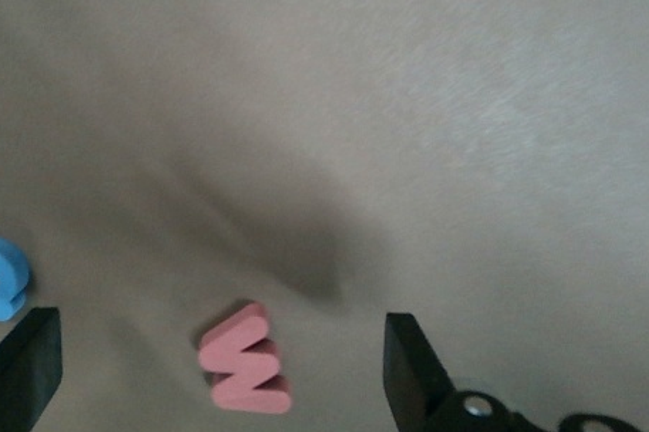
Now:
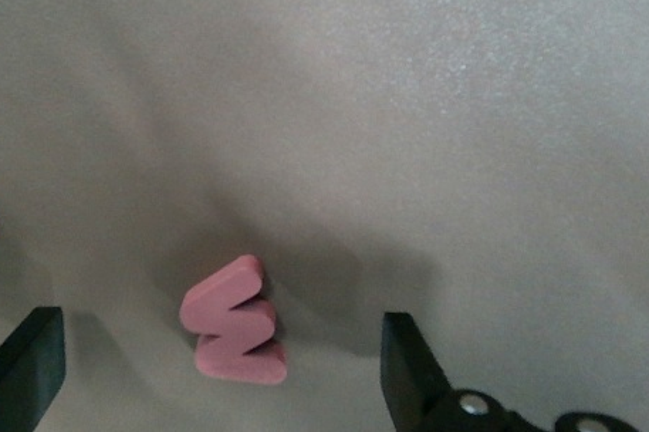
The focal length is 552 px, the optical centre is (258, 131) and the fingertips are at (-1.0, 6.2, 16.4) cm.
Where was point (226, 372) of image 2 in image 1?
[237, 405]
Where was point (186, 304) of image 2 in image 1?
[203, 348]
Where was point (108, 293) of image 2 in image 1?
[134, 339]
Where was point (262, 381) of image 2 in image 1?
[269, 411]
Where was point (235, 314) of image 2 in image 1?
[245, 355]
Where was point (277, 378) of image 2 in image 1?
[283, 408]
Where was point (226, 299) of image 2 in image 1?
[237, 343]
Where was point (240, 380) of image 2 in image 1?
[250, 410]
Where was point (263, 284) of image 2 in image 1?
[268, 329]
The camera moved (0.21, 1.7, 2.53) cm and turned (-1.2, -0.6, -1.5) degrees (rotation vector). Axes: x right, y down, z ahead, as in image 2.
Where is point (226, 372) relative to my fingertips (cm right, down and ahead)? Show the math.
In image 1: (237, 405)
Lens distortion: small
Without the rotation = (237, 405) rotated by (1.2, 0.6, 1.5) degrees = (236, 390)
Parallax in y = 390 - 372 = 18 px
Pixels from centre = 390 - 131 = 259 px
Depth = (focal length × move down - pixels from centre × move ahead) / parallax = (552 × 1.7 - 259 × 2.53) / 18 = (938.4 - 655.27) / 18 = 283.13 / 18 = 15.7 cm
Right of the camera = (x - centre x) × depth / focal length = (226 - 258) × 15.7 / 552 = -0.9 cm
Down from the camera = (y - centre y) × depth / focal length = (372 - 131) × 15.7 / 552 = 6.9 cm
From the fingertips = (right, down, depth) - fingertips = (-0.9, 6.9, 15.7) - (-1.0, 6.2, 16.4) = (0.1, 0.7, -0.7) cm
Between the fingers? yes
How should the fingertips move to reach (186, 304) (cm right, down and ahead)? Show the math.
In image 1: (203, 348)
Lens distortion: small
Without the rotation = (203, 348) rotated by (1.2, 0.6, 1.5) degrees = (204, 333)
Parallax in y = 333 - 304 = 29 px
Pixels from centre = 333 - 131 = 202 px
Depth = (focal length × move down - pixels from centre × move ahead) / parallax = (552 × 1.7 - 202 × 2.53) / 29 = (938.4 - 511.06) / 29 = 427.34 / 29 = 14.7 cm
Right of the camera = (x - centre x) × depth / focal length = (186 - 258) × 14.7 / 552 = -1.9 cm
Down from the camera = (y - centre y) × depth / focal length = (304 - 131) × 14.7 / 552 = 4.6 cm
From the fingertips = (right, down, depth) - fingertips = (-1.9, 4.6, 14.7) - (-1.0, 6.2, 16.4) = (-0.9, -1.6, -1.7) cm
Between the fingers? maybe
